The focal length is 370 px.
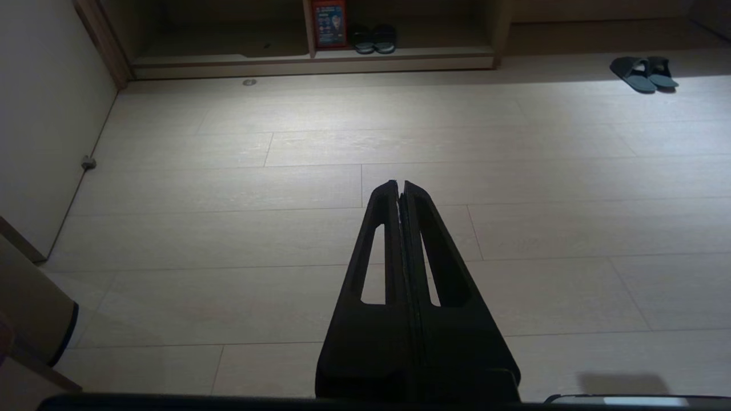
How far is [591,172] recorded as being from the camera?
3.759ft

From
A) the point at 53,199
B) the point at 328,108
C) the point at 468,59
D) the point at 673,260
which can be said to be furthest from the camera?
the point at 468,59

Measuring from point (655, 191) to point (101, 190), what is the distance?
167.5 centimetres

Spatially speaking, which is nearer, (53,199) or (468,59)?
(53,199)

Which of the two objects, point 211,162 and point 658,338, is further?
point 211,162

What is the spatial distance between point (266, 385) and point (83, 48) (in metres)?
1.405

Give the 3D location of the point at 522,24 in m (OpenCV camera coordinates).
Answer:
(0.835, -0.990, 1.991)

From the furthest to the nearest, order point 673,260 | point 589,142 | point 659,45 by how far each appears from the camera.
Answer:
point 659,45 → point 589,142 → point 673,260

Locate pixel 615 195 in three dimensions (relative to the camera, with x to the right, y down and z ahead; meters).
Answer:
(0.720, -0.035, 1.070)

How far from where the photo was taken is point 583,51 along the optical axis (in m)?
1.743

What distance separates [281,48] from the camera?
65.48 inches

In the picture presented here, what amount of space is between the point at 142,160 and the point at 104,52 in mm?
576

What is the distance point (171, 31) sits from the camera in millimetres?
1843

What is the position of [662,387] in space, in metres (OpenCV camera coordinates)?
(0.560, 0.343, 0.695)

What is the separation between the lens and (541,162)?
1.183m

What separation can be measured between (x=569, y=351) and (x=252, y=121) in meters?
1.219

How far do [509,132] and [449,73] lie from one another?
18.41 inches

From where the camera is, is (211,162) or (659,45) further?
(659,45)

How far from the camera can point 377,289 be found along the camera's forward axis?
830mm

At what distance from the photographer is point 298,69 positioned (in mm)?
1621

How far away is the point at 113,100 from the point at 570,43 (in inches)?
82.07

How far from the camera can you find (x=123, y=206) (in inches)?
43.04

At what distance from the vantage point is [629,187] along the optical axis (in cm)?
109.2
